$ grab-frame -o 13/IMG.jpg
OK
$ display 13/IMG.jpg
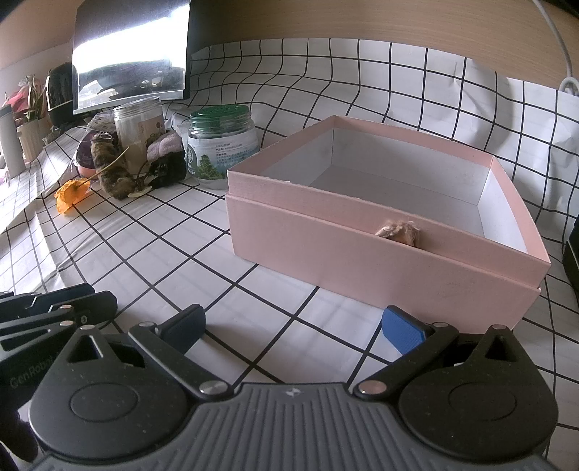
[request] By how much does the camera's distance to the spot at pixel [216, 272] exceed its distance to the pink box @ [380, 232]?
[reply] 0.055 m.
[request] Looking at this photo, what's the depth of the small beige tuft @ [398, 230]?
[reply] 0.122 m.
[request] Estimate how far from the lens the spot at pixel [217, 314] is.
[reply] 0.155 m.
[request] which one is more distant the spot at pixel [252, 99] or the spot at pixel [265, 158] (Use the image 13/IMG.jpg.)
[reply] The spot at pixel [252, 99].
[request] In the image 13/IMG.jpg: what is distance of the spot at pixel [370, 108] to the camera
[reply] 0.316 m.
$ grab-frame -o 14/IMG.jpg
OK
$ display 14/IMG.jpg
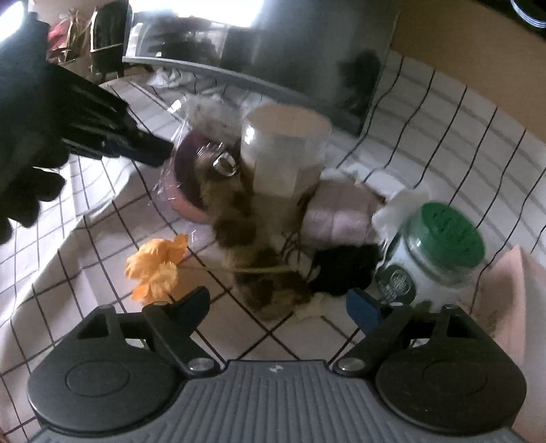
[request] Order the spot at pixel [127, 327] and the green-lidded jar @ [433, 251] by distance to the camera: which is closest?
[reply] The spot at pixel [127, 327].
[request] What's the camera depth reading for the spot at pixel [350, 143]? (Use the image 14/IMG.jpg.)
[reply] 0.307 m.
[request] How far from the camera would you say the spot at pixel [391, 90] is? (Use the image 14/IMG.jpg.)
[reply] 0.286 m.
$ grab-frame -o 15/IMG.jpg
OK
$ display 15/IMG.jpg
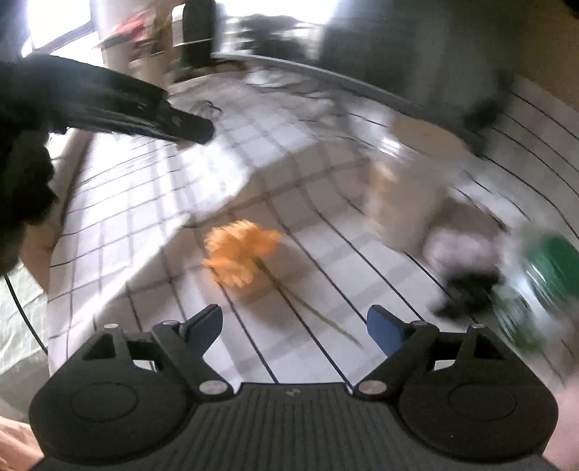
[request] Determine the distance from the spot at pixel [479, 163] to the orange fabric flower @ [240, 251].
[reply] 0.294 m.
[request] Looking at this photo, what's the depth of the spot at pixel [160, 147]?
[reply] 0.370 m.
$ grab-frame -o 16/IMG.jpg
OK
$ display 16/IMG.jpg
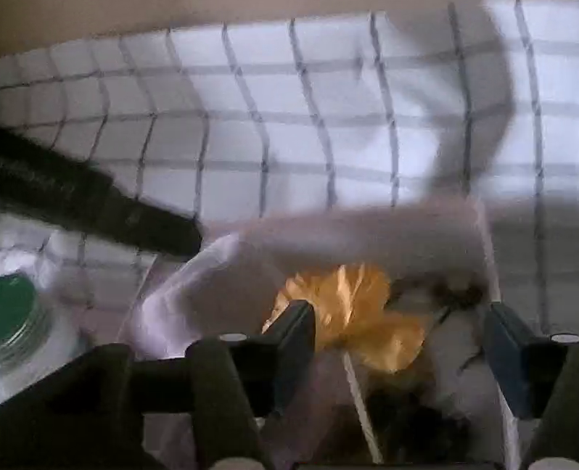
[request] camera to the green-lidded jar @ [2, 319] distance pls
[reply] 0.295 m.
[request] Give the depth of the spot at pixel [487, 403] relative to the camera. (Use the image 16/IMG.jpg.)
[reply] 0.267 m.
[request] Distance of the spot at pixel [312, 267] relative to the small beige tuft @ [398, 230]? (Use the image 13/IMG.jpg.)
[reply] 0.061 m.
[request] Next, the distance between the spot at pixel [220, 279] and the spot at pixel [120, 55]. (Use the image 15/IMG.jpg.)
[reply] 0.563 m.
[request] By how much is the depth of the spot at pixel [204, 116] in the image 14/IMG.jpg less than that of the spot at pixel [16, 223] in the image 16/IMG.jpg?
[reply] 0.227 m.
